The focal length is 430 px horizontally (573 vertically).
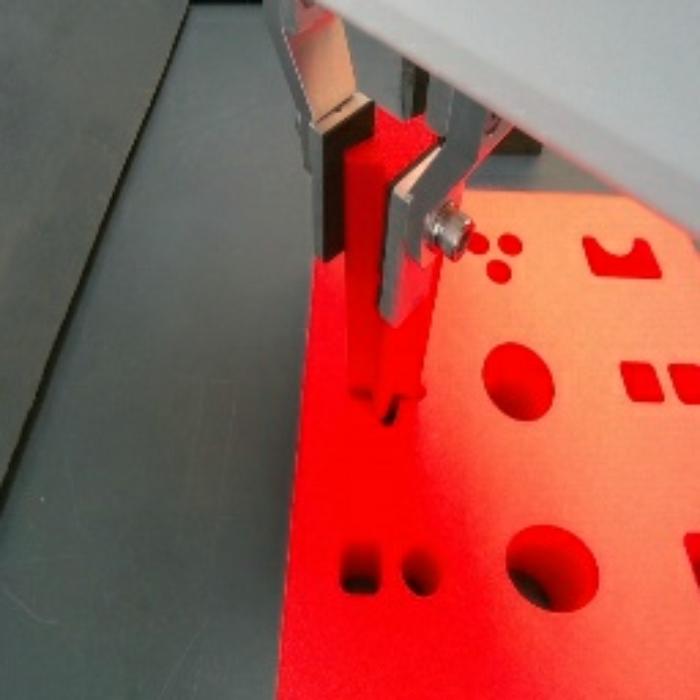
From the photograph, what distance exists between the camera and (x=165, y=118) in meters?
0.412

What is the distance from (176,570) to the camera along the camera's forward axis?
22.3 centimetres

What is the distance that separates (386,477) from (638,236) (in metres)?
0.199

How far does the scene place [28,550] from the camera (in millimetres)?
228

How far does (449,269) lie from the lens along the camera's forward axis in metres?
0.249

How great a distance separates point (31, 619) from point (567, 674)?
24.6 centimetres

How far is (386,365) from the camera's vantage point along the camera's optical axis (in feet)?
0.598

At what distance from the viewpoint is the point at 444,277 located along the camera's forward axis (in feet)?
0.808

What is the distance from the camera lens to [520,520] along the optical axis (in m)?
0.182

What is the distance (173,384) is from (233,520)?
0.084 meters

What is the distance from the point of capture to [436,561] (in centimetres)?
18.2

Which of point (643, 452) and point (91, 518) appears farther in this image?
point (91, 518)

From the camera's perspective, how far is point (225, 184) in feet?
1.198

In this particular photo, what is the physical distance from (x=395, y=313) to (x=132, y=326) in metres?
0.224

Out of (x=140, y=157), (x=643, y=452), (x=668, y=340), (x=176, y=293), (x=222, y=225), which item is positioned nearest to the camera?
(x=643, y=452)

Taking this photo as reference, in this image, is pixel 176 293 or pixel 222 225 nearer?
pixel 176 293

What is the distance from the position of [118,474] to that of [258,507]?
0.085 metres

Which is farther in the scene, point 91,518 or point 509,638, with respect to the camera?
point 91,518

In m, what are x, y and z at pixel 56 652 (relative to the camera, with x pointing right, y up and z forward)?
(-0.139, -0.109, 0.206)

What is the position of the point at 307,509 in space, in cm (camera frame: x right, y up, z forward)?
(-1.5, -5.1, 18.6)

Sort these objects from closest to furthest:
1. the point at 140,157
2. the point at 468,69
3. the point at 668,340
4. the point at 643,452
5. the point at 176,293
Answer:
the point at 468,69 → the point at 643,452 → the point at 668,340 → the point at 176,293 → the point at 140,157

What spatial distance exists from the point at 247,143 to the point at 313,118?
0.287 metres

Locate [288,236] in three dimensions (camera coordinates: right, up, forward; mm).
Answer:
(-42, 68, 335)
